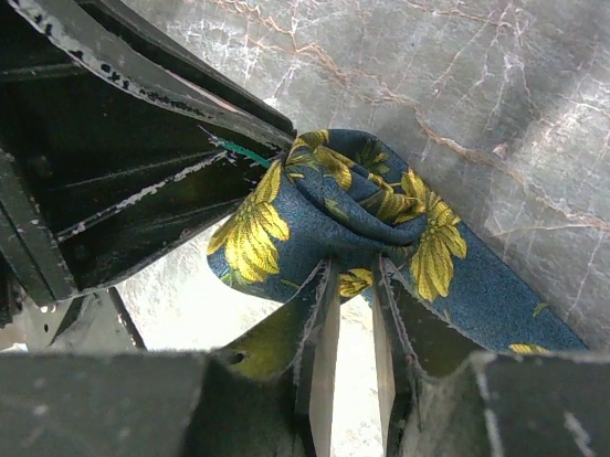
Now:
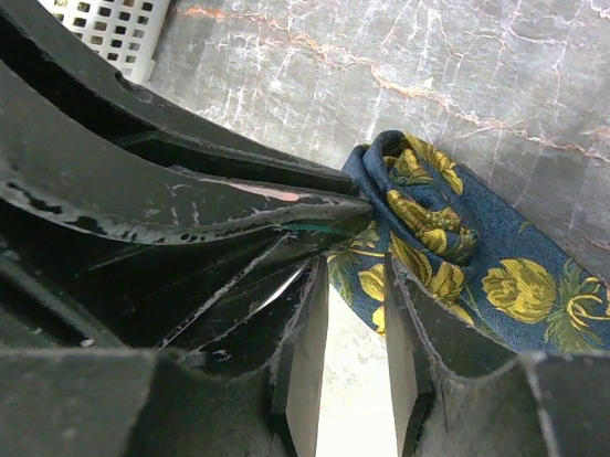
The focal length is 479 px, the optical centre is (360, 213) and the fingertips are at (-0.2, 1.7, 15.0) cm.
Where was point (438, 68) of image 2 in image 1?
[515, 134]
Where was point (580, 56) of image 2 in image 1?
out of view
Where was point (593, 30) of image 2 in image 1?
out of view
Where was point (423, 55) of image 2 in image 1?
[495, 112]
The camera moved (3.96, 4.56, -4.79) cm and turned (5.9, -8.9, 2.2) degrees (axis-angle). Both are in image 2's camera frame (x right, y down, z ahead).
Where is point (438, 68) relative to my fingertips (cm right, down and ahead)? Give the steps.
In image 1: (515, 134)
Lens distortion: small
Without the rotation = (515, 134) rotated by (-5.9, 8.9, -2.2) degrees = (597, 173)
Disparity in x = 597 - 438 = 159 px
Pixels from centre = 597 - 360 = 237 px
Depth = (focal length · move right - pixels from centre · move ahead) / disparity = (479 · 3.96 - 237 · (-4.79)) / 159 = (1896.84 - (-1135.23)) / 159 = 3032.07 / 159 = 19.1 cm
Right of the camera = (x - centre x) · depth / focal length = (438 - 360) · 19.1 / 479 = 3.1 cm
Down from the camera = (y - centre y) · depth / focal length = (68 - 213) · 19.1 / 479 = -5.8 cm
Offset = (right, down, depth) - fingertips = (3.1, -5.8, 19.1) - (-0.2, 1.7, 15.0) = (3.3, -7.5, 4.1) cm
Between the fingers? no
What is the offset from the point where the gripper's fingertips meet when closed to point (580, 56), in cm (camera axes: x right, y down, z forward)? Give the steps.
In image 1: out of view, so can't triangulate
Estimated depth ≈ 15.3 cm
Right of the camera = (x - centre x) · depth / focal length = (580 - 360) · 15.3 / 479 = 7.0 cm
Down from the camera = (y - centre y) · depth / focal length = (56 - 213) · 15.3 / 479 = -5.0 cm
Offset = (right, down, depth) - fingertips = (7.0, -5.0, 15.3) - (-0.2, 1.7, 15.0) = (7.2, -6.7, 0.3) cm
Between the fingers? no
